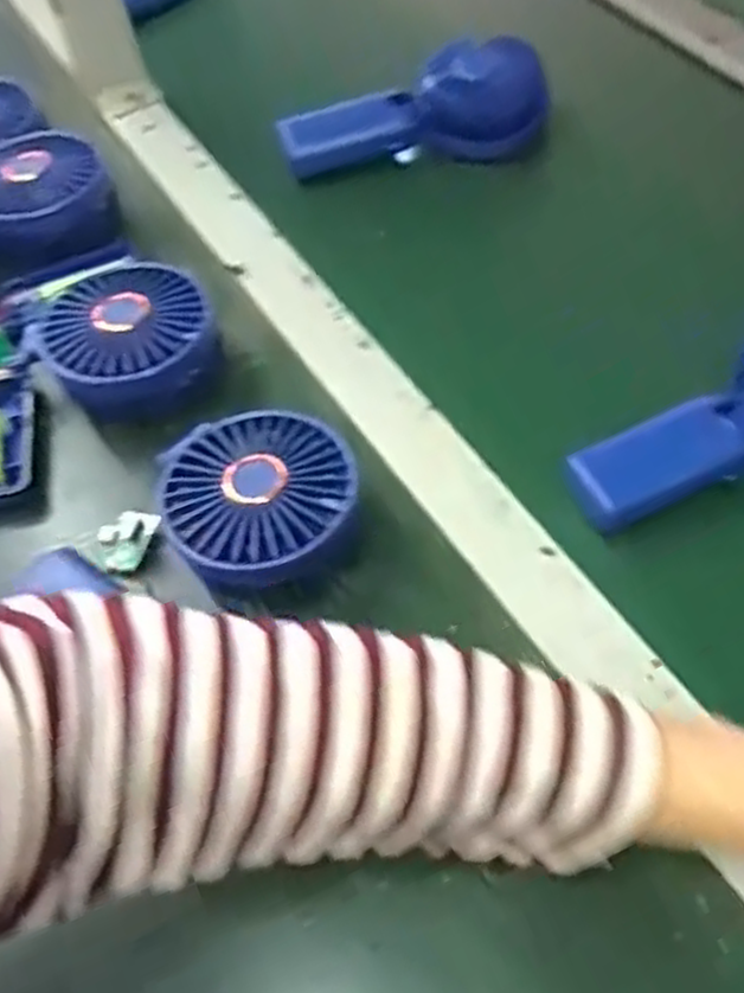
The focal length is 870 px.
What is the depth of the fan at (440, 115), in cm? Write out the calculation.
Endpoints: (275, 125), (549, 98)
Actual size ≈ 18.9 cm
Size in the image = √((549 − 275)² + (125 − 98)²) = 275 px
Depth = focal length × actual size / size in the image = 870 × 18.9 / 275 = 59.8 cm
